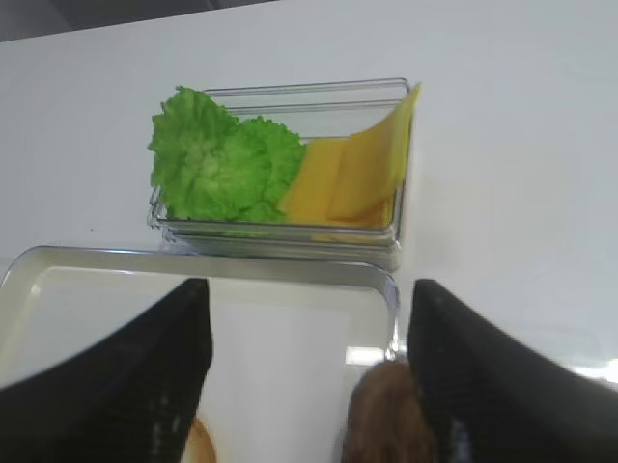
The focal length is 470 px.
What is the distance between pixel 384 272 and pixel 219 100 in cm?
28.4

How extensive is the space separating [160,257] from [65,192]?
0.601ft

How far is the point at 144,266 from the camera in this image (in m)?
0.427

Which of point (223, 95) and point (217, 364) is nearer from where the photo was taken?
point (217, 364)

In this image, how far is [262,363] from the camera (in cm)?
35.5

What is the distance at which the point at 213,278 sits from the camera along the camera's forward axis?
40.6cm

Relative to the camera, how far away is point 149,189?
0.481m

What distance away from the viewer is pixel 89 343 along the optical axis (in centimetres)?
40.8

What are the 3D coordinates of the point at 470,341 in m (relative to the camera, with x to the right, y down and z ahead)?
(0.029, 0.023, 0.085)

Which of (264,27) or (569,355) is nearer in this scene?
(569,355)

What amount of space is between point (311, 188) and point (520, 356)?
306 mm

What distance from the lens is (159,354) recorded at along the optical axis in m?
0.087

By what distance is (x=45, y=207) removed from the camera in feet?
1.676

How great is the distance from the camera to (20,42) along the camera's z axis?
2.330 feet

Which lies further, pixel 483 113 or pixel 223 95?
pixel 223 95

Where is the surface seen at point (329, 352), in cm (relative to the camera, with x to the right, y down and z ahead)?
(1.3, 9.9, 34.5)

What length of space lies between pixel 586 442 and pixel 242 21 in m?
0.602
